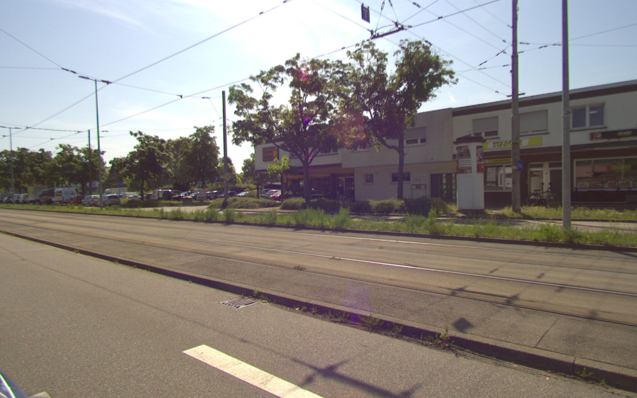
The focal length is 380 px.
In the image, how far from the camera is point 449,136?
2812cm

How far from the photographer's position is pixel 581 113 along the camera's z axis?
2803 centimetres

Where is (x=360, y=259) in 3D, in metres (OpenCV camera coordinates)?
(0.91, 1.26, 8.26)

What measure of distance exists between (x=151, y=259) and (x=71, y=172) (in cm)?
5986

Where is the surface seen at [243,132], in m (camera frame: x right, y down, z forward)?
(-5.52, -4.79, 27.93)

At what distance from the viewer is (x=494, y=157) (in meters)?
28.2

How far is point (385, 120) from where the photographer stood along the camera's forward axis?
22.9 m

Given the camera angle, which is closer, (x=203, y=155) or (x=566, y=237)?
(x=566, y=237)

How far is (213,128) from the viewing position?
4840cm

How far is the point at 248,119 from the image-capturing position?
3063 cm

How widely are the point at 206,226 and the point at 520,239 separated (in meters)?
12.6

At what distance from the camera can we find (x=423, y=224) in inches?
490

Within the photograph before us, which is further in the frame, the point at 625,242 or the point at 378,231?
the point at 378,231

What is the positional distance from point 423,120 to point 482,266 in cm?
2374

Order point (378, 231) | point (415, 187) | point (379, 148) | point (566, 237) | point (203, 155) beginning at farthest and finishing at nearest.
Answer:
1. point (203, 155)
2. point (415, 187)
3. point (379, 148)
4. point (378, 231)
5. point (566, 237)

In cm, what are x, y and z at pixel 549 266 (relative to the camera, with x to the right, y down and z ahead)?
(424, 120, 712)

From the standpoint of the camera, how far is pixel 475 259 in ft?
26.1

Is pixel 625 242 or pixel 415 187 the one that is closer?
pixel 625 242

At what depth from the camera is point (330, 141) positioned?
86.1 feet

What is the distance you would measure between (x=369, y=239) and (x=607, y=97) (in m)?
19.9

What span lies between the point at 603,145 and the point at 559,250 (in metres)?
18.1

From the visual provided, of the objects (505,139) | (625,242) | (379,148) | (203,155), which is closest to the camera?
(625,242)

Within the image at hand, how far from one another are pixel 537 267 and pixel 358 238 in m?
5.45
